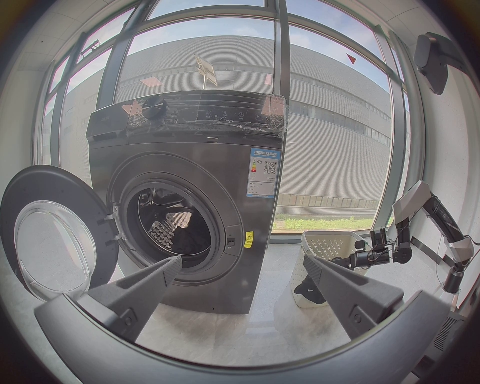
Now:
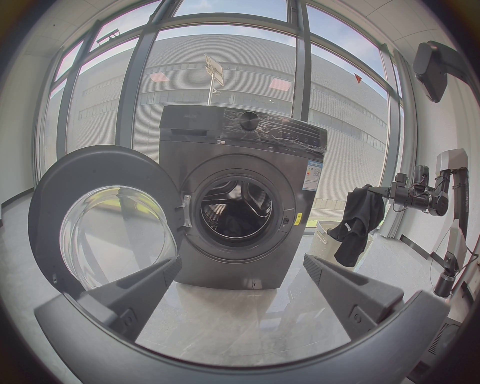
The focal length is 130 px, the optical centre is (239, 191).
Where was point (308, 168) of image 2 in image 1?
[252, 161]
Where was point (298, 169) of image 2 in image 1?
[235, 164]
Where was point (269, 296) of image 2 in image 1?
[234, 322]
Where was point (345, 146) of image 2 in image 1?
[341, 136]
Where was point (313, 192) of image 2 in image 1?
[266, 198]
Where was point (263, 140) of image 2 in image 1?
[172, 129]
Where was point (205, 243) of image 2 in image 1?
[145, 259]
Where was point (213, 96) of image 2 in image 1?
hidden
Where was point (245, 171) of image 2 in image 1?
[161, 175]
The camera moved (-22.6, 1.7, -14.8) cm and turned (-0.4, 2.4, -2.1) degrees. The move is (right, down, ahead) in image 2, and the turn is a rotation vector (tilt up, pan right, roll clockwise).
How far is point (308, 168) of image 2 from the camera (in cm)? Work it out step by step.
Same point in image 1: (252, 161)
Lens distortion: too large to triangulate
Depth ~ 43.0 cm
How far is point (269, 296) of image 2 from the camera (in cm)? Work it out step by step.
Same point in image 1: (234, 322)
Lens distortion: too large to triangulate
Depth ~ 58.3 cm
